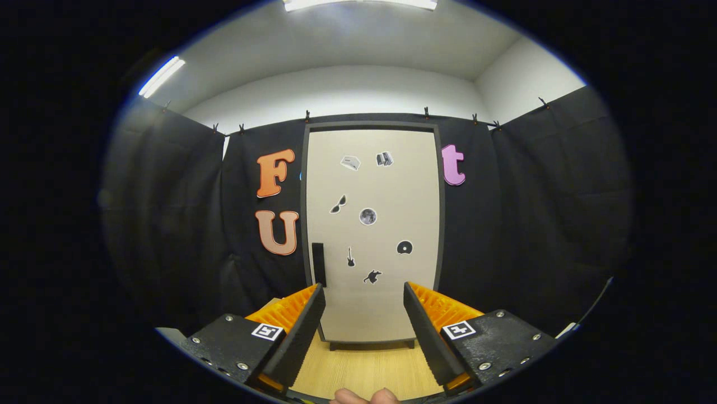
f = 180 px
the spot at column 480, row 209 camera distance: 104.1 cm
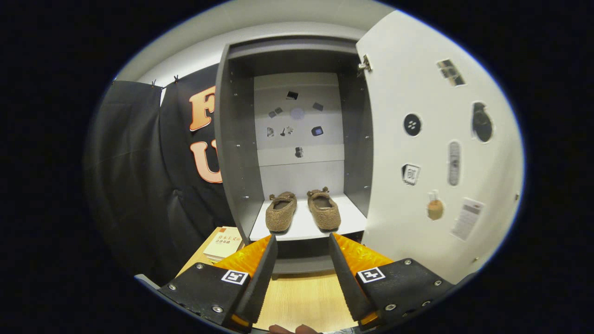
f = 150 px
the cabinet at column 241, row 138 camera distance: 39.9 cm
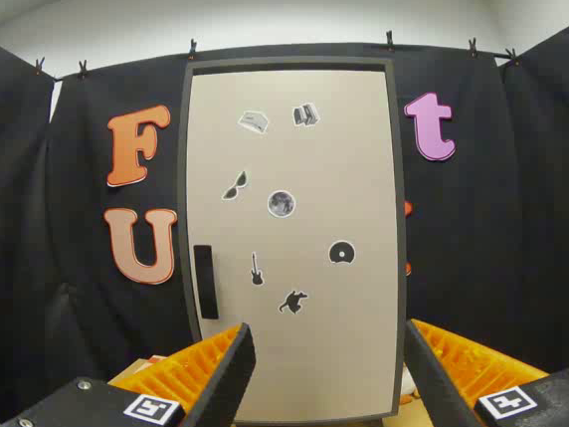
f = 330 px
the spot at column 127, row 235 camera distance: 104.7 cm
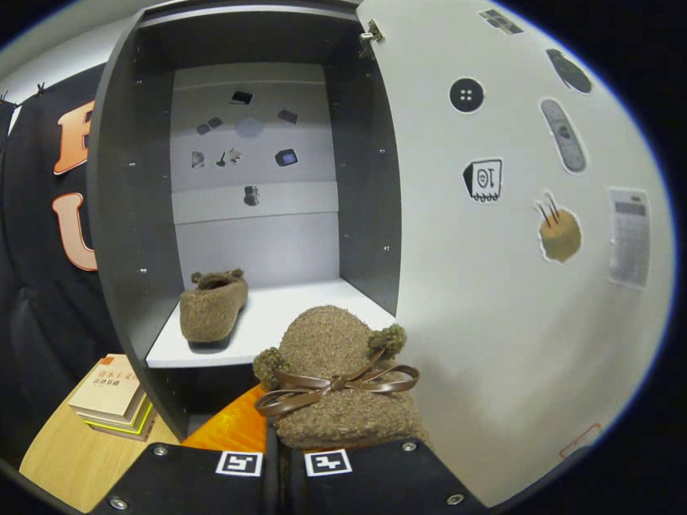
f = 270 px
the spot at column 263, row 70 camera distance: 45.8 cm
